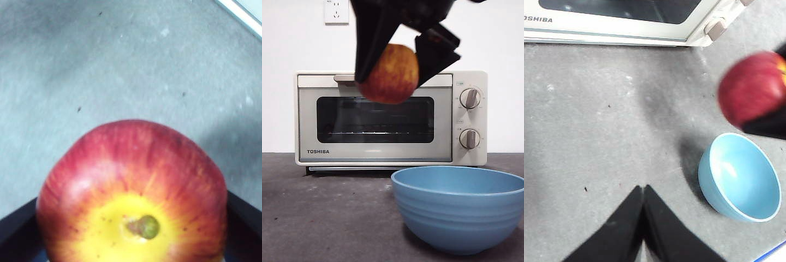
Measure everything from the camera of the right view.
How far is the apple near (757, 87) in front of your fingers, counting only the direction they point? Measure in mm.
145

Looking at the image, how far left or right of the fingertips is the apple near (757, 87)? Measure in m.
right 0.099

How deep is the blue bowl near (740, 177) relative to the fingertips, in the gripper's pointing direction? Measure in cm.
27.1

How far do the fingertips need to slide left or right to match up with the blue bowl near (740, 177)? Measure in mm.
right 143

